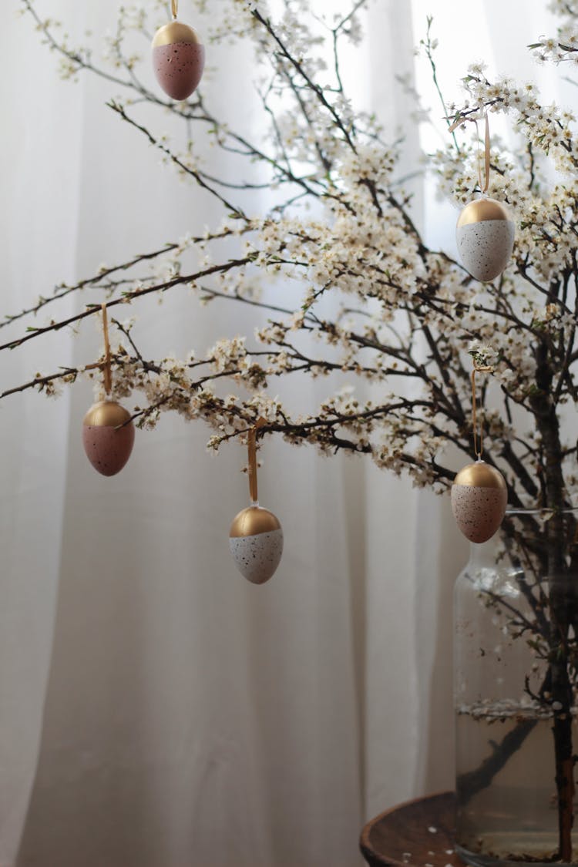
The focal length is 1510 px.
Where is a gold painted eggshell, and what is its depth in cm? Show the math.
Pixel: (485, 237)
Edge pixels: (485, 198), (485, 280)
Size in pixels = 280 - 198 = 82 px
Actual size ≈ 6.0 cm
Distance from the camera = focal length * actual size / size in pixels = 1510 * 6.0 / 82 = 110.5 cm
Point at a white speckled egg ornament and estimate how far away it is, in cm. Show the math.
Pixel: (255, 529)
Edge pixels: (257, 422), (258, 583)
Size in pixels = sqrt((258 - 257)^2 + (583 - 422)^2) = 161 px
Actual size ≈ 12.4 cm
Distance from the camera = focal length * actual size / size in pixels = 1510 * 12.4 / 161 = 116.3 cm
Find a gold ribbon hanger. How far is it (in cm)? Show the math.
Pixel: (475, 409)
Edge pixels: (477, 458), (478, 364)
Size in pixels = sqrt((478 - 477)^2 + (458 - 364)^2) = 94 px
Actual size ≈ 7.0 cm
Distance from the camera = focal length * actual size / size in pixels = 1510 * 7.0 / 94 = 112.4 cm
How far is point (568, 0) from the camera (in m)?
1.326
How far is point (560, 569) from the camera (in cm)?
134.9
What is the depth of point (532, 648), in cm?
136.0
